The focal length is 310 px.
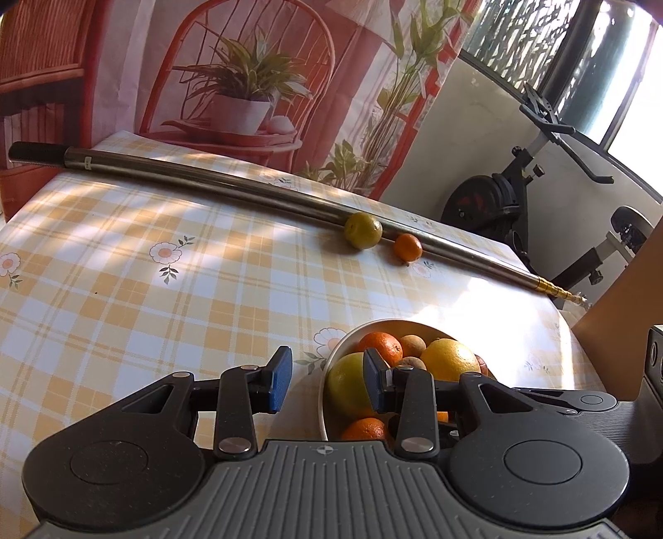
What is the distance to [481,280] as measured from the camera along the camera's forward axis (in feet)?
1.551

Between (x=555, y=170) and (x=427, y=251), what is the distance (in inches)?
50.18

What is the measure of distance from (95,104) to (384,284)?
57.1 cm

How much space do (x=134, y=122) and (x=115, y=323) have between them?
0.479m

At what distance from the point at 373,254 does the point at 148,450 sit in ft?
1.216

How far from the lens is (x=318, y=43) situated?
1.819 feet

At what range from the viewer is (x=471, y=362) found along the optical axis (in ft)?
0.722

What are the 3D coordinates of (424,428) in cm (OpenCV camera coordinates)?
(2.4, 3.6, 6.6)

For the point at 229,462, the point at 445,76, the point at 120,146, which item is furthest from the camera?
the point at 445,76

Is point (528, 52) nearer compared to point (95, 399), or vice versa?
point (95, 399)

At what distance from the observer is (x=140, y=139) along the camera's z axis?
42.4 cm

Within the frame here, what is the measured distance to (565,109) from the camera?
118.2 centimetres

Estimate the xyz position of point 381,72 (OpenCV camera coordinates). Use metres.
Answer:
(0.156, -0.587, 0.723)

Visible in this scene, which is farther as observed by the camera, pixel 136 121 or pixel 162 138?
pixel 162 138

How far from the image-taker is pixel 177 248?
10.79 inches

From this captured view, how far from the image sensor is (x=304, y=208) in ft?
1.277

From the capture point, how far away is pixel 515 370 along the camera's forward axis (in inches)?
13.12

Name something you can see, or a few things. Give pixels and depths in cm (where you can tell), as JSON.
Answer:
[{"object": "exercise bike", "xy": [518, 199], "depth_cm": 110.6}, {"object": "brown board", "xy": [621, 311]}]
